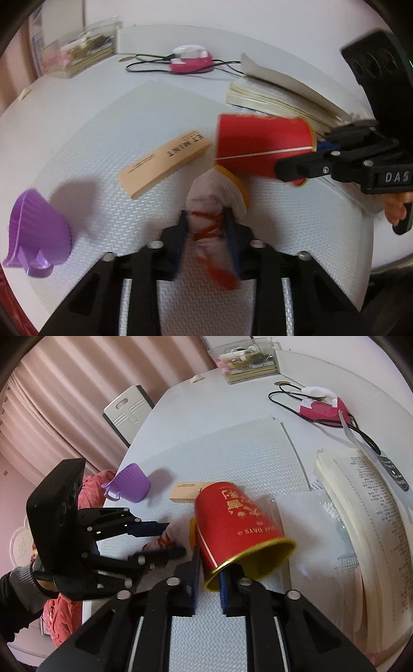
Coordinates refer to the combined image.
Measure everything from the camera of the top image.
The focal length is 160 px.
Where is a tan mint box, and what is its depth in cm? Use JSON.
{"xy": [165, 162], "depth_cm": 13.4}
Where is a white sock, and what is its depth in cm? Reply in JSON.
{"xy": [214, 196], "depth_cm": 10.9}
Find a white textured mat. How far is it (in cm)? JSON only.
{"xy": [103, 129], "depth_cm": 16.8}
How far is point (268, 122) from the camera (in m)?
0.115
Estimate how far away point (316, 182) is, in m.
0.165
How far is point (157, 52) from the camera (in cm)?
31.8
